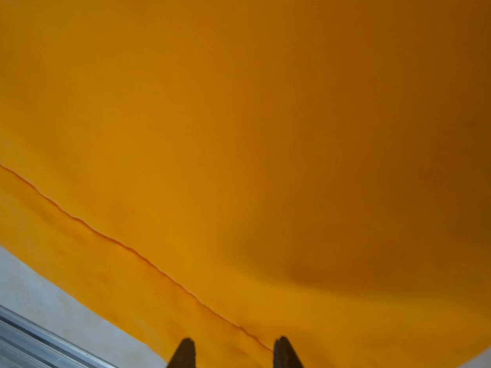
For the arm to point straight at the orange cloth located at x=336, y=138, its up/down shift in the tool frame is 6.2 cm up.
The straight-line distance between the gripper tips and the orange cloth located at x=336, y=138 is 8.3 cm.
